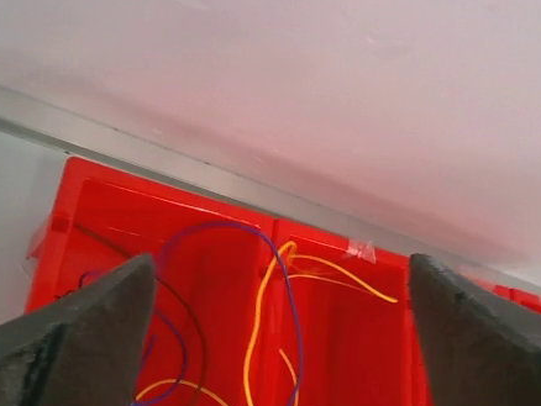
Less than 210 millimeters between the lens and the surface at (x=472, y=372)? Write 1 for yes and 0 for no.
1
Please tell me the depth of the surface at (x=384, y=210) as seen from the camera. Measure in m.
Roughly 0.415 meters.
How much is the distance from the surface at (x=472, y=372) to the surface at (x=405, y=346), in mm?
Roughly 242 millimeters.
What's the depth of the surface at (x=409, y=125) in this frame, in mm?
Roughly 287 millimeters.
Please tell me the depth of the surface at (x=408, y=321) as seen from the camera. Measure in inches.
Roughly 13.2 inches.
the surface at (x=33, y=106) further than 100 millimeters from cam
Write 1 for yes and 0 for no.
1
